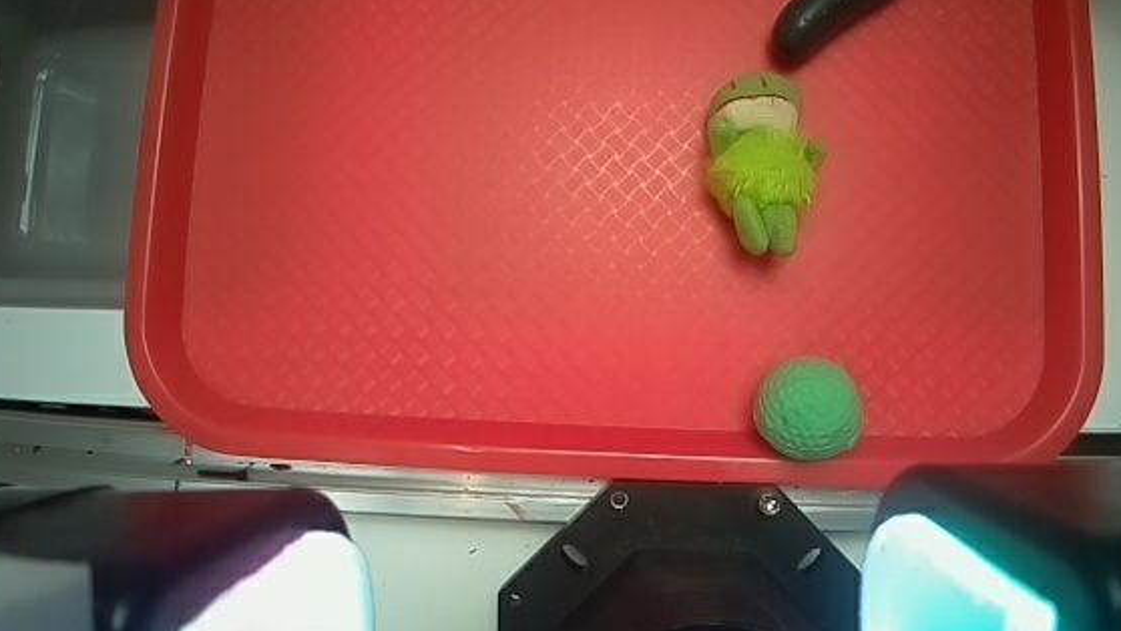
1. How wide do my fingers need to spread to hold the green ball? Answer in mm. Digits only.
40
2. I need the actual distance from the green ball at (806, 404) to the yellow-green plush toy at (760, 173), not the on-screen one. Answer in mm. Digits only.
89
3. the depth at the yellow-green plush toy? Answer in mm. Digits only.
253
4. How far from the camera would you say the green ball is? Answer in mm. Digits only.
248
